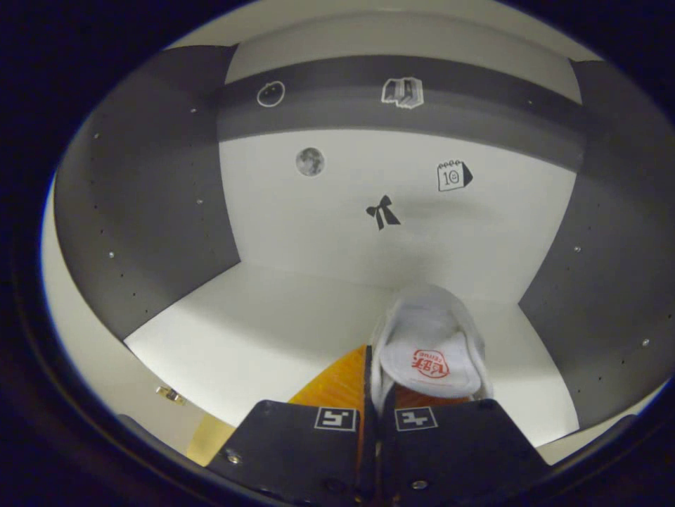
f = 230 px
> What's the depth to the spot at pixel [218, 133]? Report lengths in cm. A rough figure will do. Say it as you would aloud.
Twenty-five centimetres
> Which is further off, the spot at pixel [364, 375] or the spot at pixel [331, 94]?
The spot at pixel [331, 94]
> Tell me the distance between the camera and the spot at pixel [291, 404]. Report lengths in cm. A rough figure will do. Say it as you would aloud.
Seven centimetres
